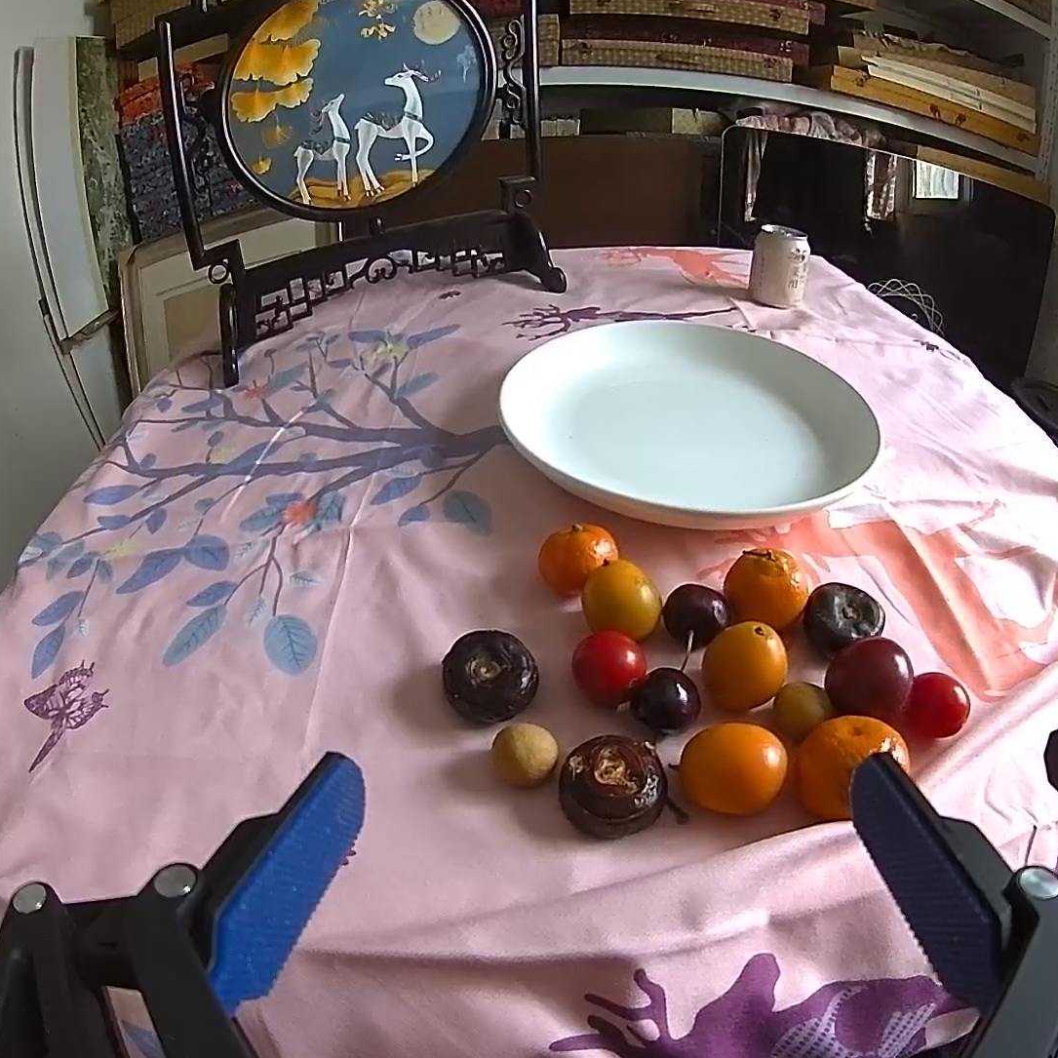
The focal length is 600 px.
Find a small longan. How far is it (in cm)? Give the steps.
Position in the image: (525, 754)
Edge pixels: (491, 744), (557, 766)
Apparent size = √((557 - 491)² + (766 - 744)²) = 70 px
Physical size ≈ 2.6 cm
Depth = focal length · physical size / apparent size = 600 · 2.6 / 70 = 22.3 cm
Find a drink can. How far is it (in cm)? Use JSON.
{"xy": [778, 266], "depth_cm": 57.7}
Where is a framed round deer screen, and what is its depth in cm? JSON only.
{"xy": [357, 103], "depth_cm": 42.4}
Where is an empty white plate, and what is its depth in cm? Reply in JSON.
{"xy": [849, 425], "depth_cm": 38.3}
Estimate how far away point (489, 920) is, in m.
0.159
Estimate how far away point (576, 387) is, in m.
0.425
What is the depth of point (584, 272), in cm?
67.2
